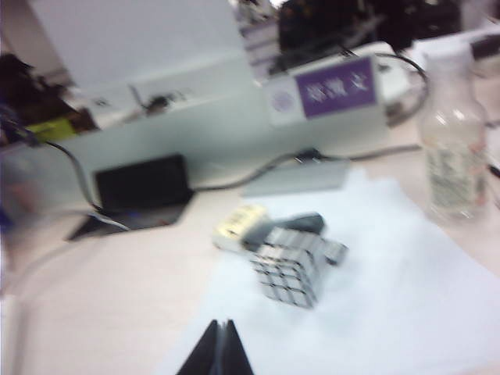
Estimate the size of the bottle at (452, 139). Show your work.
Physical size ~ 19.0 cm
Edge pixels: (452, 45), (452, 219)
Size in the image = 219 - 45 = 174 px
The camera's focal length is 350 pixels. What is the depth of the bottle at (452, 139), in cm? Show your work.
Distance from the camera = focal length * physical size / size in the image = 350 * 19.0 / 174 = 38.2 cm
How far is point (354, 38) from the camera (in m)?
0.817
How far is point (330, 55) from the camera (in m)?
0.810
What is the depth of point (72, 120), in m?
1.071
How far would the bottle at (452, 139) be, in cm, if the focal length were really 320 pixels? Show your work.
Distance from the camera = focal length * physical size / size in the image = 320 * 19.0 / 174 = 34.9 cm
